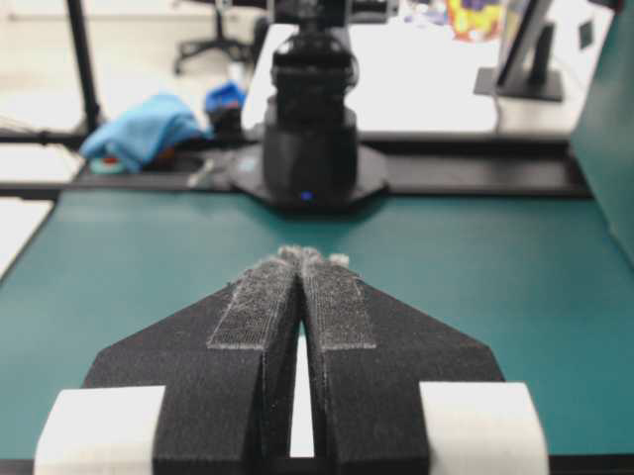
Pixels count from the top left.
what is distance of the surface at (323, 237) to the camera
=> 73.6 centimeters.
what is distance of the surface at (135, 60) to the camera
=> 326.6 centimeters.
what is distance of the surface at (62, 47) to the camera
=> 360.5 centimeters.
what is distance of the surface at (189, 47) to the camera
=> 339.1 centimeters.
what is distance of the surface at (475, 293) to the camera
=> 65.3 centimeters.
